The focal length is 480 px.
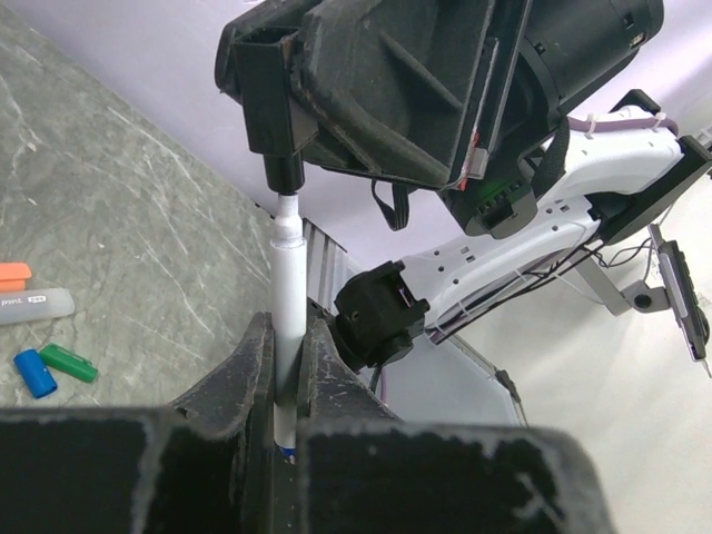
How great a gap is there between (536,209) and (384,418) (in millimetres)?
265

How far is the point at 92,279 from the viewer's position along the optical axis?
1.288ft

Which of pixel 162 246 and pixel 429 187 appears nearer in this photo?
pixel 429 187

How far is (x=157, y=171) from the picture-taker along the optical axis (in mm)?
557

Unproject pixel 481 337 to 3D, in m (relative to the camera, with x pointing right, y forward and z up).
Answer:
(0.292, 1.158, -0.167)

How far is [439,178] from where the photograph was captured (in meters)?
0.148

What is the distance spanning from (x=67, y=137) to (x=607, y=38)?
1.602 feet

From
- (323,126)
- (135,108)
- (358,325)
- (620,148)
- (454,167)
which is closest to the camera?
(323,126)

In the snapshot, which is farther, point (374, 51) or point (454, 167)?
point (454, 167)

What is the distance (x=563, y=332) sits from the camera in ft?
3.878

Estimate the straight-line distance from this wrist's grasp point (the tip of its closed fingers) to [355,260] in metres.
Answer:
0.667

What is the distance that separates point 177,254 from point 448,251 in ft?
0.915

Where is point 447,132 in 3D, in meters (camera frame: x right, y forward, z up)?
(0.028, 0.151, 0.041)

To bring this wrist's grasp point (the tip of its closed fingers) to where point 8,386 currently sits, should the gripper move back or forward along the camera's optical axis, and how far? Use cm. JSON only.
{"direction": "forward", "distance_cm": 14.3}

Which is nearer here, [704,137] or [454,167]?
[454,167]

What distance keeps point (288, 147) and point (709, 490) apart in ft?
6.538

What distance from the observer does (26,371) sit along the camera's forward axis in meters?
0.297

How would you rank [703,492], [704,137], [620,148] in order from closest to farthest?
1. [620,148]
2. [704,137]
3. [703,492]

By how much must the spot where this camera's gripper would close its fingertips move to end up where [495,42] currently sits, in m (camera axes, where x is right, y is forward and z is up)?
(0.062, 0.006, 0.089)

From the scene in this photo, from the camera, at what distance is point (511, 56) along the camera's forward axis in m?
0.164

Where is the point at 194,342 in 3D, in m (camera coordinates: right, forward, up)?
(-0.151, 0.435, -0.070)

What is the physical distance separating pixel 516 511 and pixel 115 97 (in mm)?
683

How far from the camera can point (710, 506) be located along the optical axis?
5.365 ft

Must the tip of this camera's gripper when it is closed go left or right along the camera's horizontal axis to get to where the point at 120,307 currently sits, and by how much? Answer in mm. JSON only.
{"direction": "left", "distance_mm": 184}

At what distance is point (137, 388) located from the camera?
36.2 cm

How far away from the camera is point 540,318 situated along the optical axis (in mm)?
1155

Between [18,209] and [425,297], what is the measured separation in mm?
367
